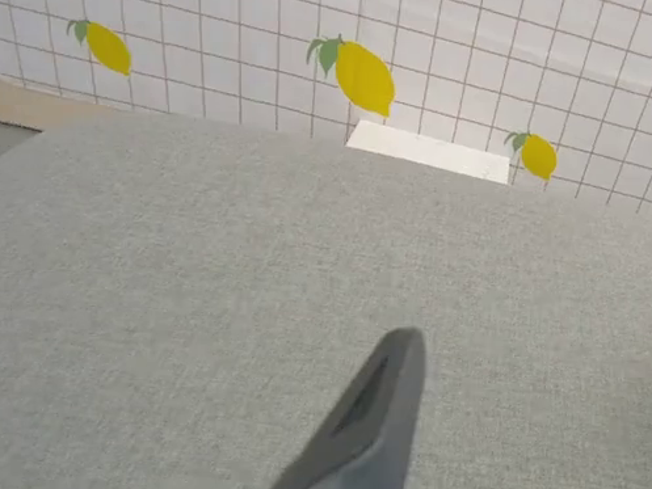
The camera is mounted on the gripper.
the point at (524, 47) distance to camera (centimeters) = 78.4
farther target (the point at (15, 260), the point at (425, 156)) = point at (425, 156)
far object the point at (260, 58) vs the point at (600, 51) = point at (260, 58)
measured depth of the point at (185, 328) (centimeters) = 27.0
the point at (531, 323) camera depth (centimeters) = 28.0
